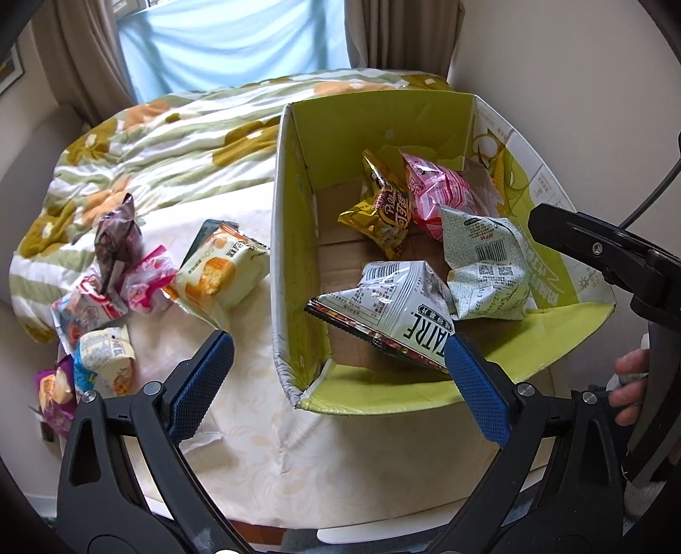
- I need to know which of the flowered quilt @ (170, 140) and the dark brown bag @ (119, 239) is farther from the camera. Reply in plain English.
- It would be the flowered quilt.
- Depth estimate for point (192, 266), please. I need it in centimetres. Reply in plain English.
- Around 24.0 cm.
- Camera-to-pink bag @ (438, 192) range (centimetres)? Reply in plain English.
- Approximately 24.3 cm.
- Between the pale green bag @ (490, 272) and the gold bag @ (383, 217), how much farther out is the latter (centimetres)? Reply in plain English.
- 6.3 cm more distance.
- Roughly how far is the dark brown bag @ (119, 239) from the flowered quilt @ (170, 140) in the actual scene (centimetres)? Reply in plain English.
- Approximately 73.0 cm.
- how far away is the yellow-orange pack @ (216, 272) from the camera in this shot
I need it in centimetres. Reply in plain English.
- Depth: 23.2 cm.
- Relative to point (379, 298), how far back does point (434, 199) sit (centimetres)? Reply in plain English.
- Estimated 6.5 cm.
